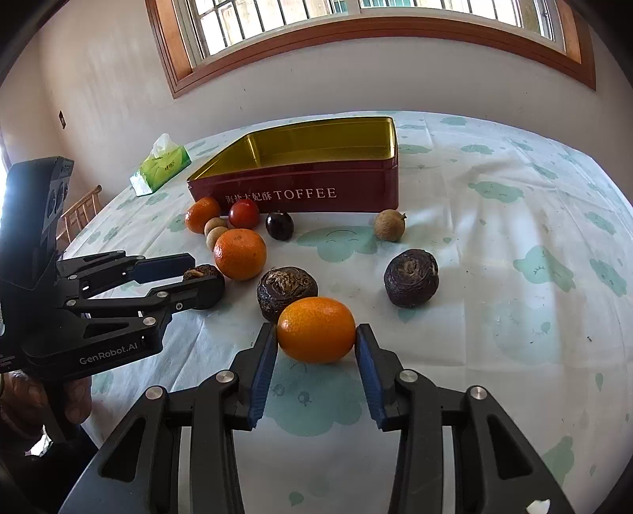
the point at (410, 342) vs the point at (284, 241) nearer - the point at (410, 342)
the point at (116, 267) depth - 14.2 cm
the point at (433, 168) distance from viewpoint - 26.1 cm
camera-to-point at (133, 137) distance - 96.3 cm
farther item, the point at (353, 352) vs the point at (248, 424) - the point at (353, 352)
distance from the point at (248, 424) to the point at (410, 342) - 10.0 cm
